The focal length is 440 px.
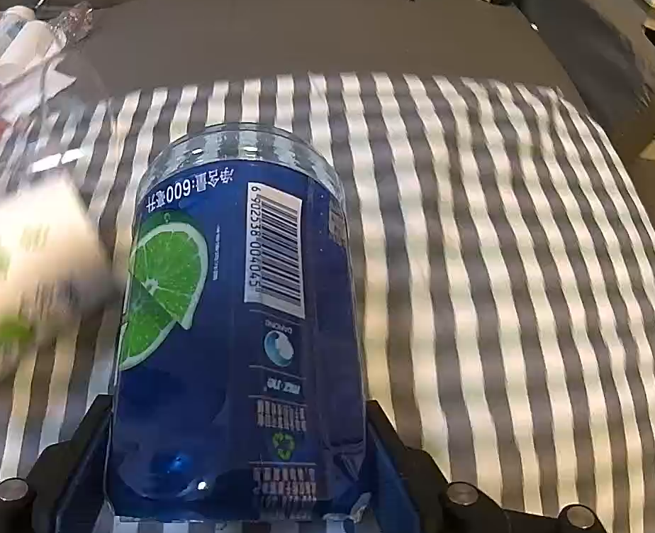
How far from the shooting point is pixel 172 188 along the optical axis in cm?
11.1

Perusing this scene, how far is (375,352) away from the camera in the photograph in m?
0.16

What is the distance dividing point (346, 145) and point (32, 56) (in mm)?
767

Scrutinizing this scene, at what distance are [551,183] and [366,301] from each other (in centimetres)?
12.8

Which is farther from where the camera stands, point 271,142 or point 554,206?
point 554,206

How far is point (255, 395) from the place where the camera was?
0.09 meters

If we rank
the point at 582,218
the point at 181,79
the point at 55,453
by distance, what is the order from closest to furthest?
the point at 55,453 < the point at 582,218 < the point at 181,79

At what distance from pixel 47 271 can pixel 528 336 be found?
0.601 feet

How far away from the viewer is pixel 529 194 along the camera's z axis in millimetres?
205

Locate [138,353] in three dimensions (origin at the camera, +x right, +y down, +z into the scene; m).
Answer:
(-0.041, 0.019, 0.089)

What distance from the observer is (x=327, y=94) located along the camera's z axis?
9.06 inches

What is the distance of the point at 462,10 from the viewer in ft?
2.28

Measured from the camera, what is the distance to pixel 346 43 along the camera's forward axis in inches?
24.33

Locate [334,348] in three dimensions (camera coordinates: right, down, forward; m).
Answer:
(0.002, 0.019, 0.103)

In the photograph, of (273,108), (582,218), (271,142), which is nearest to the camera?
(271,142)

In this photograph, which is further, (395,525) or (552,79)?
(552,79)

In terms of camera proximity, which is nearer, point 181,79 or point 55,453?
point 55,453

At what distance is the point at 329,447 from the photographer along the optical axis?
0.292 feet

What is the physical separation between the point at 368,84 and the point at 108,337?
0.19 m

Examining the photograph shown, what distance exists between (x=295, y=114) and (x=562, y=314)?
0.535ft

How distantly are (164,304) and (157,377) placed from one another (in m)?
0.02

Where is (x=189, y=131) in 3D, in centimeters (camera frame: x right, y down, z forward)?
(-7.1, -7.3, 21.8)

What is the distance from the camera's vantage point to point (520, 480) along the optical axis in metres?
0.14
